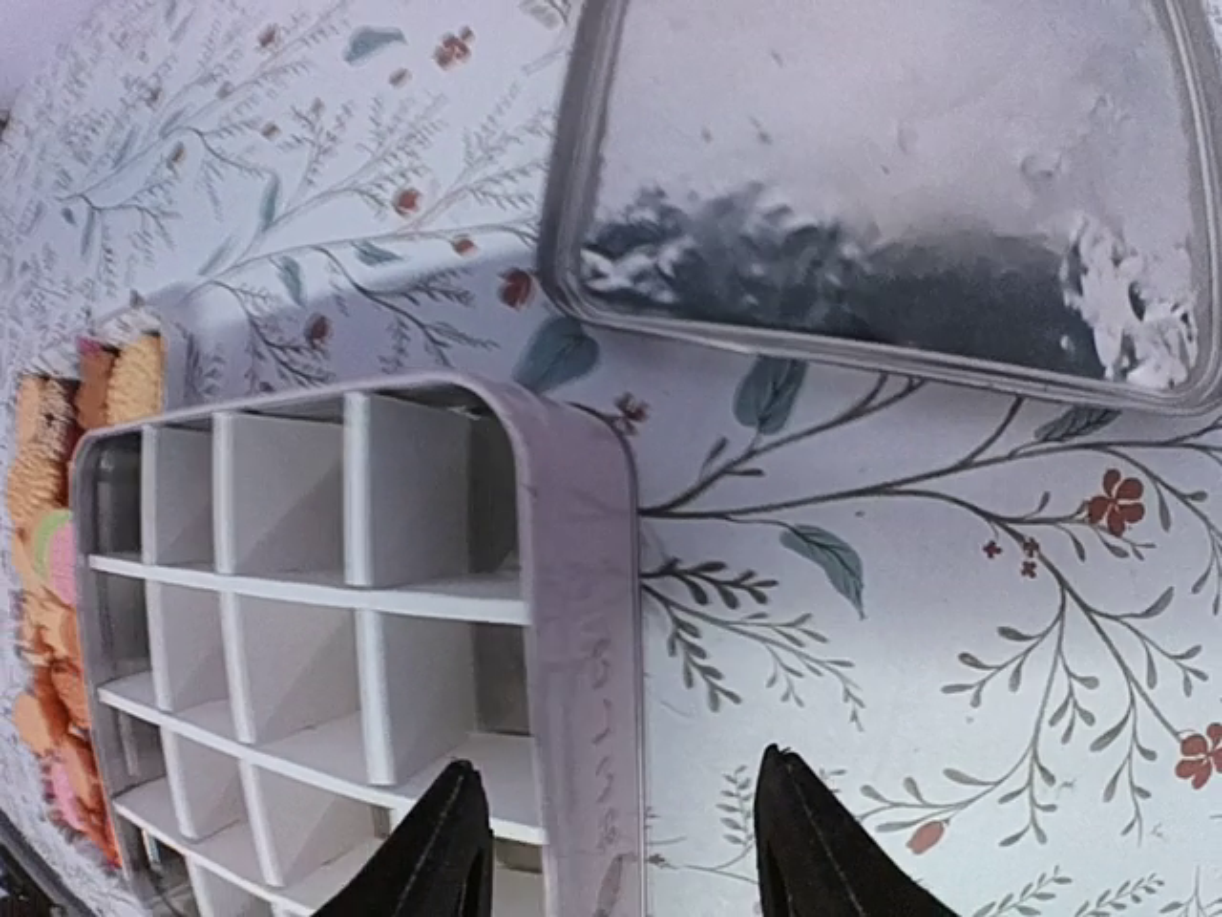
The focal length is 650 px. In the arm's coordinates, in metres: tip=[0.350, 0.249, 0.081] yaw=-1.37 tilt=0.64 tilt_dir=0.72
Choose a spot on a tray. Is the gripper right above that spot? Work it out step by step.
Tray: pixel (316, 619)
Spot straight below the gripper: (710, 690)
Offset right in the image ≈ -0.101 m
Offset up in the image ≈ 0.016 m
Image right, in the arm's axes = (cos(yaw), sin(yaw)) = (cos(-1.37), sin(-1.37)) = (0.199, -0.980)
Image up, in the arm's axes = (-sin(yaw), cos(yaw)) = (0.980, 0.199)
Move = offset right × image right + offset up × image up = -0.101 × (0.199, -0.980) + 0.016 × (0.980, 0.199) = (-0.004, 0.102) m
Goal = tip + move = (0.350, 0.249) + (-0.004, 0.102) = (0.346, 0.351) m
Length of the move = √((-0.004)² + 0.102²) = 0.102 m
Lined up (within 0.02 m)? 0.102 ≥ 0.02, so no
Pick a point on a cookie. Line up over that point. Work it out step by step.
Cookie: pixel (134, 396)
Spot straight below the gripper: (710, 690)
Offset right in the image ≈ -0.230 m
Offset up in the image ≈ 0.095 m
Image right, in the arm's axes = (cos(yaw), sin(yaw)) = (cos(-1.37), sin(-1.37)) = (0.199, -0.980)
Image up, in the arm's axes = (-sin(yaw), cos(yaw)) = (0.980, 0.199)
Move = offset right × image right + offset up × image up = -0.230 × (0.199, -0.980) + 0.095 × (0.980, 0.199) = (0.047, 0.244) m
Goal = tip + move = (0.350, 0.249) + (0.047, 0.244) = (0.397, 0.493) m
Length of the move = √(0.047² + 0.244²) = 0.248 m
Lined up already (within 0.02 m)? 0.248 ≥ 0.02, so no
